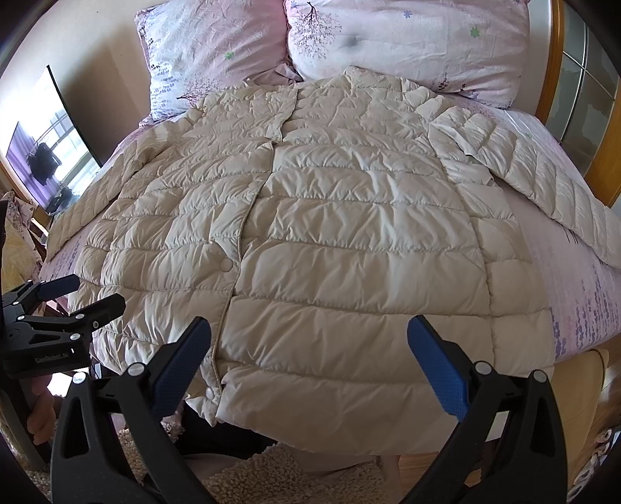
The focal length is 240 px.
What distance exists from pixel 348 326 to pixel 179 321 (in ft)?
0.356

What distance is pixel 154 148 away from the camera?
1.008ft

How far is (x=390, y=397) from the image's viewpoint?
103 millimetres

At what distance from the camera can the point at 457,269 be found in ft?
0.446

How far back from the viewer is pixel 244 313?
0.446 ft

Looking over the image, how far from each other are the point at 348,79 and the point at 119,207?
46.2 cm

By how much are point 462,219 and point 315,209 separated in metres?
0.118

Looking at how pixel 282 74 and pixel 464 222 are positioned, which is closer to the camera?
pixel 464 222

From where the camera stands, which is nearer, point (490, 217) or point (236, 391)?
point (236, 391)

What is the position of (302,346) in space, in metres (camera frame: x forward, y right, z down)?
(0.122, -0.004, 0.049)

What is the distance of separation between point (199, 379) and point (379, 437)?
4.21 inches

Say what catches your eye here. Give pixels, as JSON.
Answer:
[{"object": "dark TV screen", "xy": [46, 154]}]

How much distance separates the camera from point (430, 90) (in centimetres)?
32.4

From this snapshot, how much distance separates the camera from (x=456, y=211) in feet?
0.542

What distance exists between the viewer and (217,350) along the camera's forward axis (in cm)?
12.4

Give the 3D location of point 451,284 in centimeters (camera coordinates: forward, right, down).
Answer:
(13.1, 9.0, 1.8)

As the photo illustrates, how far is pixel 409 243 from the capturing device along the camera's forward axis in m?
0.152
